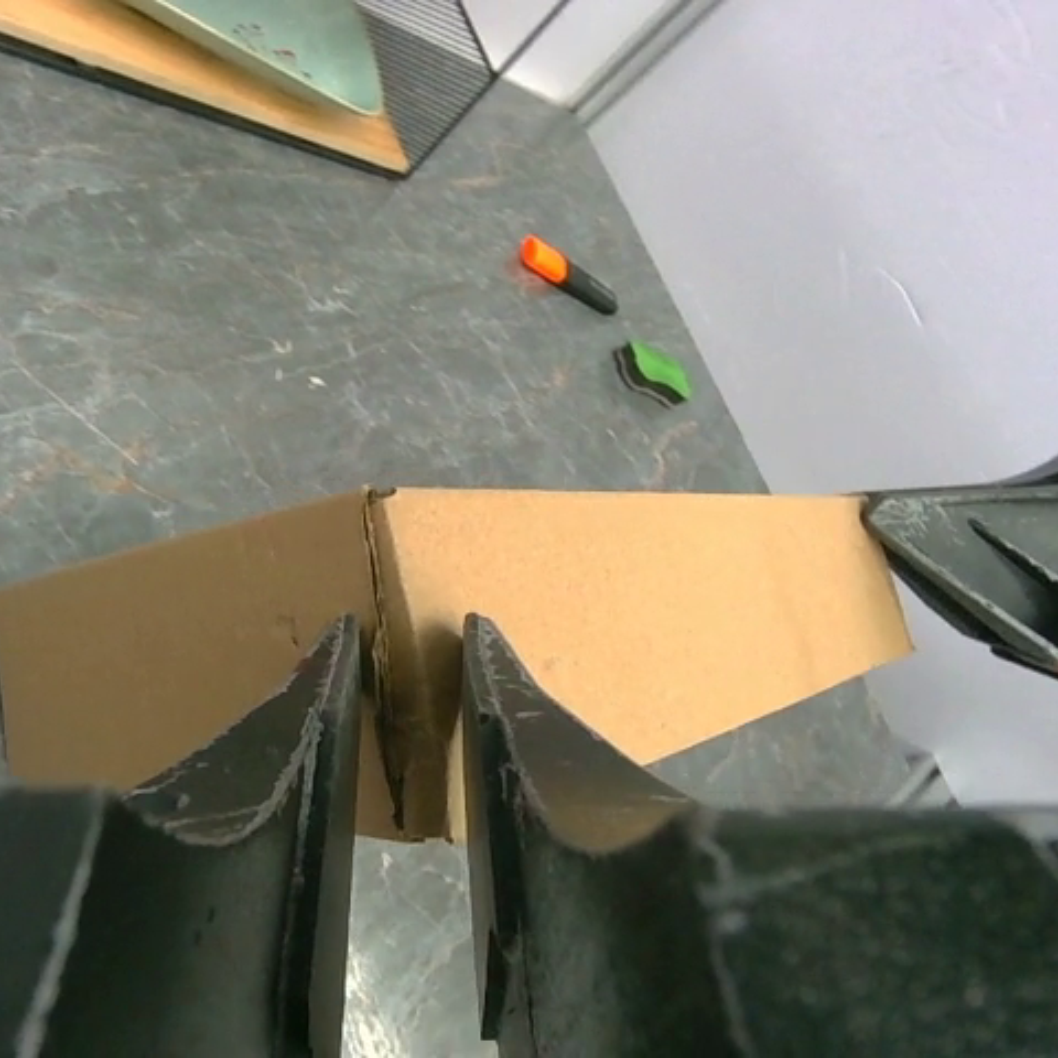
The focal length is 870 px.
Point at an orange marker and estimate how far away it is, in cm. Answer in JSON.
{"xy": [545, 258], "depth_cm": 64.9}
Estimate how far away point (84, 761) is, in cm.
22.8
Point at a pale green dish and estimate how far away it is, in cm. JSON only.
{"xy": [309, 45], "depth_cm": 53.0}
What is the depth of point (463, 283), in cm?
58.3
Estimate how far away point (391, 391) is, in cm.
47.9
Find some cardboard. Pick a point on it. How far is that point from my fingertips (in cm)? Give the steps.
Where the fingertips would meet: at (412, 639), depth ≈ 14.9 cm
Cardboard: at (671, 616), depth ≈ 20.2 cm
Ahead = object depth − fingertip depth = 20.2 − 14.9 = 5.3 cm
Right of the fingertips ≈ 6.0 cm
Down from the fingertips ≈ 0.1 cm
Total distance = √(ahead² + right² + down²) = √(5.3² + 6.0² + 0.1²) = 8.0 cm
